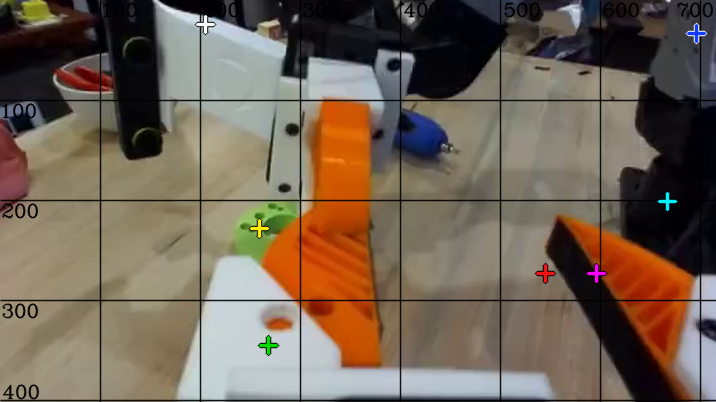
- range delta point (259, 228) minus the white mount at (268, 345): 279 mm.
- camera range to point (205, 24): 275 mm.
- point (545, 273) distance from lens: 414 mm.
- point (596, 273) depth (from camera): 172 mm.
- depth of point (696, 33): 343 mm.
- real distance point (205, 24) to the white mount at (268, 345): 215 mm.
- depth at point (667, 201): 420 mm.
